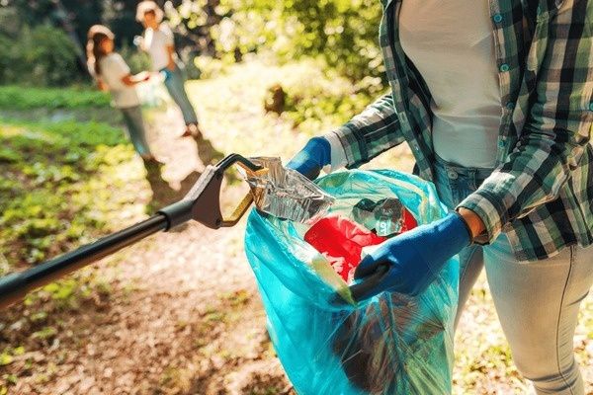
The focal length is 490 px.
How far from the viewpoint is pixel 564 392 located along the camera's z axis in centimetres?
136

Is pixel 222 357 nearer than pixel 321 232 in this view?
No

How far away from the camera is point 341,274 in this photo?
1.21m

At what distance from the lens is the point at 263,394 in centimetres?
239

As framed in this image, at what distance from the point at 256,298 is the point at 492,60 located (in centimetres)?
238

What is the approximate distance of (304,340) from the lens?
1.10 metres

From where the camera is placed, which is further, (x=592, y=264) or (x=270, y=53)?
(x=270, y=53)

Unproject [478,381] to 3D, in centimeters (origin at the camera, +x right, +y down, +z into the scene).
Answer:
(82, 83, 220)

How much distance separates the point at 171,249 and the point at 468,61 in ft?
10.7

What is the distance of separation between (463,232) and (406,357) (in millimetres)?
357

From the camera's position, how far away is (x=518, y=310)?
50.8 inches

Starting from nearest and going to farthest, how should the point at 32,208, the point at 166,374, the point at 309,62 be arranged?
the point at 166,374, the point at 32,208, the point at 309,62

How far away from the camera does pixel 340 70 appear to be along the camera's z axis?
6.57 m

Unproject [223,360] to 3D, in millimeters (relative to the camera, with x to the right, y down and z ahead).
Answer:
(-398, 896, 2688)

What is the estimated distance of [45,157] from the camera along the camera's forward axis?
6.00 meters

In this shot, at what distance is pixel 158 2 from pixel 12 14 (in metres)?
5.77

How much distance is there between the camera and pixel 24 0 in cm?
1678

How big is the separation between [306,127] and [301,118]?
1.04 feet

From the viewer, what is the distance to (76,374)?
2783 mm

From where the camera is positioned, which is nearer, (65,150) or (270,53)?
(65,150)

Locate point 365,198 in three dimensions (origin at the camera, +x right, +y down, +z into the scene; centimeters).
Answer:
(20, 0, 142)

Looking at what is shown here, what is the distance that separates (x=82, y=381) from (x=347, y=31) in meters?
5.01

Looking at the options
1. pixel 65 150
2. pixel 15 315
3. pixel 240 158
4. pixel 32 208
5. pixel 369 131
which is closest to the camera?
pixel 240 158
